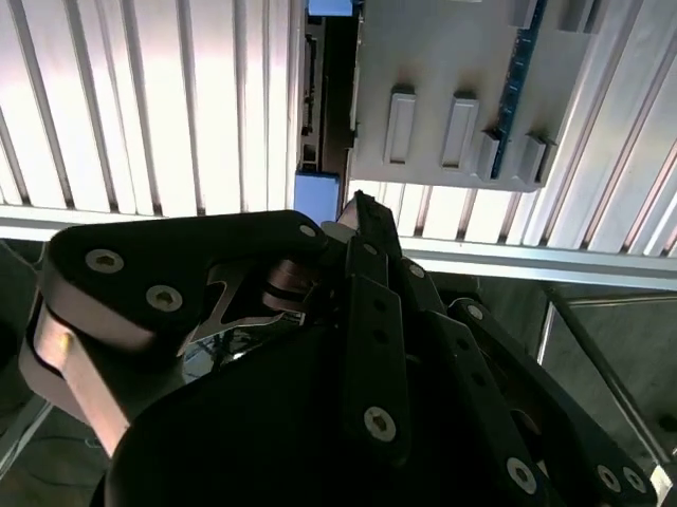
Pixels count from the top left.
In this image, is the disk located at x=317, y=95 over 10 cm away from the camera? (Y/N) Y
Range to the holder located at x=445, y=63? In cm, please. 30.4 cm
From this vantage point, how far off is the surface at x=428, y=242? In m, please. 0.390 m
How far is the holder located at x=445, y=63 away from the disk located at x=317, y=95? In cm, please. 16.9 cm
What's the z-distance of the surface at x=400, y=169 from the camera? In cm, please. 34.4 cm
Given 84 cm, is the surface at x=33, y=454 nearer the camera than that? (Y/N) N
